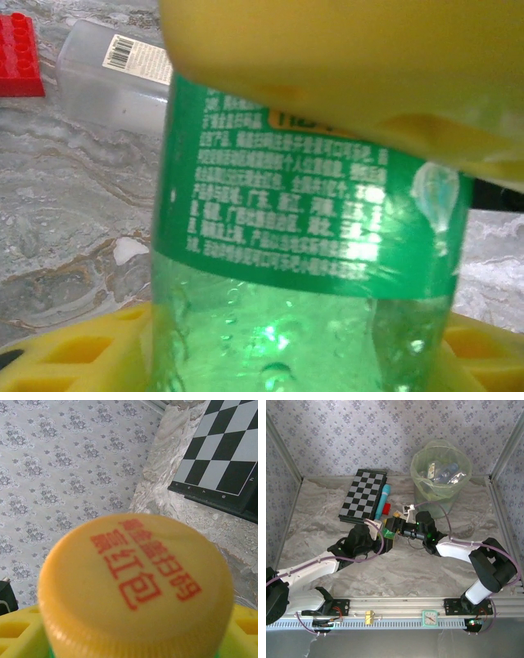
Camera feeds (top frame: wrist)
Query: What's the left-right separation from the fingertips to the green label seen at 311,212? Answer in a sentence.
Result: I need to move sideways to line up with the green label seen at 311,212, and the move is 7mm right.
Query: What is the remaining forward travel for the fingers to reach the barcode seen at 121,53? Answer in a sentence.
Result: The gripper's remaining advance to be level with the barcode seen at 121,53 is 164mm.
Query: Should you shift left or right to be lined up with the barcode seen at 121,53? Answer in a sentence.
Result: Compared with the jaws, the barcode seen at 121,53 is off to the left.
